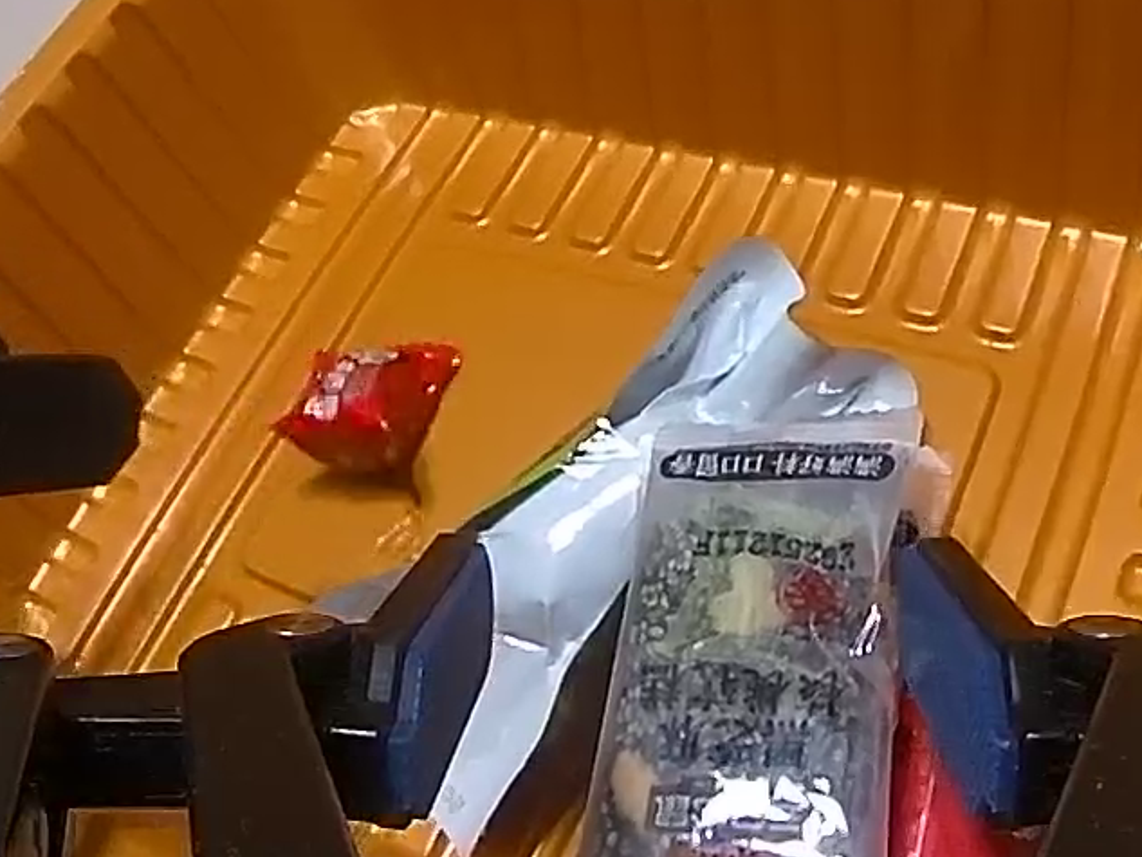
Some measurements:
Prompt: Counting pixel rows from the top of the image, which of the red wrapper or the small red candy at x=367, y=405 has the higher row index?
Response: The red wrapper.

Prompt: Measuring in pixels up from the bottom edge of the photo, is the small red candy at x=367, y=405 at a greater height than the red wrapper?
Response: Yes.

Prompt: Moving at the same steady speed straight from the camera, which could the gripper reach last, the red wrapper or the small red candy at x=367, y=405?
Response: The small red candy.

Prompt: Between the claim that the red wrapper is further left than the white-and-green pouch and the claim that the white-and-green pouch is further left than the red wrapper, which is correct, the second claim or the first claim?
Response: The second claim.

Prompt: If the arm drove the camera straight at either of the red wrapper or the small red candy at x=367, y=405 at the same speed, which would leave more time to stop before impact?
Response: The small red candy.

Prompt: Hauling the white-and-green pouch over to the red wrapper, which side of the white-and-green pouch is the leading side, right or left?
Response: Right.

